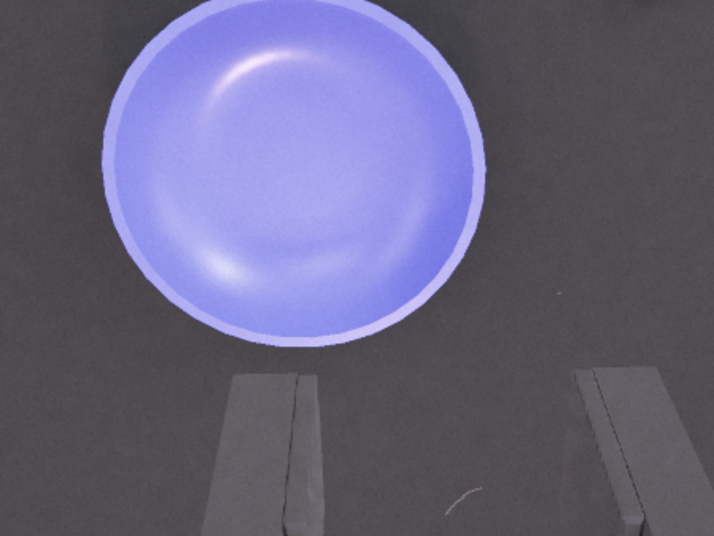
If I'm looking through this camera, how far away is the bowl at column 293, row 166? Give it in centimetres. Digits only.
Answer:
27.6
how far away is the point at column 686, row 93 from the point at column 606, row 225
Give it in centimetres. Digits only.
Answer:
4.2
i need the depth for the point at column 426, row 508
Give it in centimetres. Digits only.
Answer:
33.2
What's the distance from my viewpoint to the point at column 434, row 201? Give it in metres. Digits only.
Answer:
0.272
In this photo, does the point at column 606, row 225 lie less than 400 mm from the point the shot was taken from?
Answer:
yes
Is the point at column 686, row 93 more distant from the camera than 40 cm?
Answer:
no
